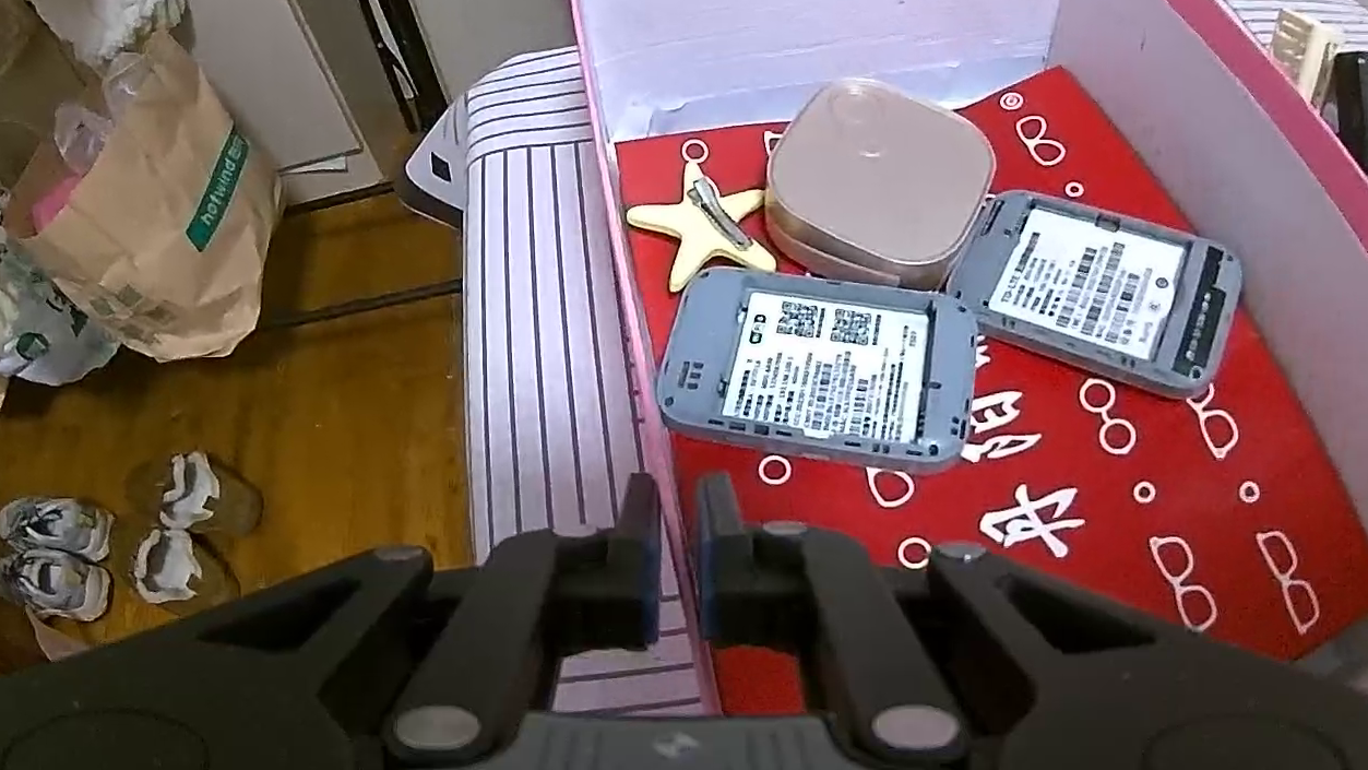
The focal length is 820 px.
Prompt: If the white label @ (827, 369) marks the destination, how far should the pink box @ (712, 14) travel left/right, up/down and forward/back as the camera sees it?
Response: 3.4 cm to the right, 12.8 cm down, 3.5 cm back.

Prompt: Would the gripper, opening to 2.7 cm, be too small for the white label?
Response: Yes.

